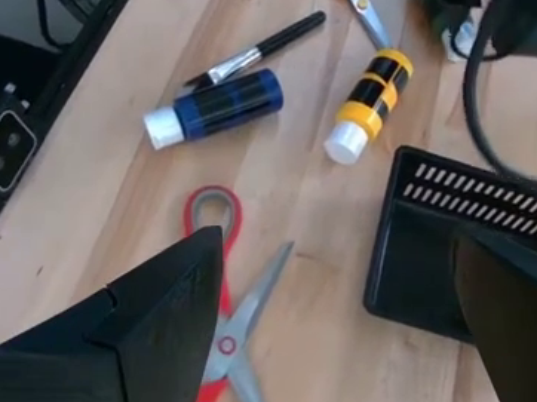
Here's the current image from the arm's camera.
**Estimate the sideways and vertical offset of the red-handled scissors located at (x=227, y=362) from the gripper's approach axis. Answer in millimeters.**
56 left and 156 down

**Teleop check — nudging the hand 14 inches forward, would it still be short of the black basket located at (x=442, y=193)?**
nope

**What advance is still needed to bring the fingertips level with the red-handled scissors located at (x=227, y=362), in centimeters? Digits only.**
13.7

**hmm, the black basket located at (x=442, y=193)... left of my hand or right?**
right

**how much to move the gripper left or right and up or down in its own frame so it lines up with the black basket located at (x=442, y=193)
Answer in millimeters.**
88 right and 79 down

